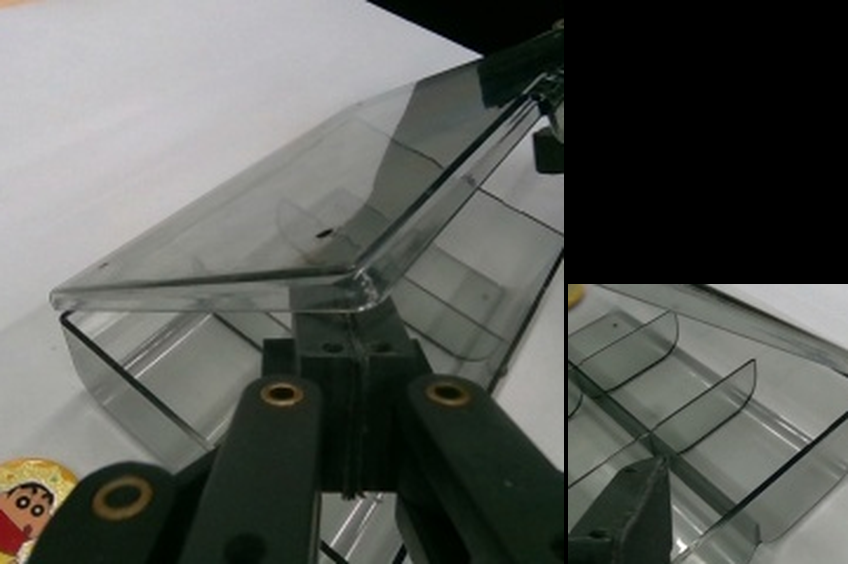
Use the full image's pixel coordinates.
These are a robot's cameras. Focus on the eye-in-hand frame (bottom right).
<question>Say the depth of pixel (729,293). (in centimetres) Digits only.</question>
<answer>28.9</answer>
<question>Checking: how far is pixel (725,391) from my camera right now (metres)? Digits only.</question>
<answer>0.206</answer>
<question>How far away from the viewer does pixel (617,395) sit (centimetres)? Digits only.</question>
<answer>23.8</answer>
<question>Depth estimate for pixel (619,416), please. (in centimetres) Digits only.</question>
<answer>21.6</answer>
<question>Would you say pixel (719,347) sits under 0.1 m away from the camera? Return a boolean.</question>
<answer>False</answer>
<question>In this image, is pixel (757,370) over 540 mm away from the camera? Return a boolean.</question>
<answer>False</answer>
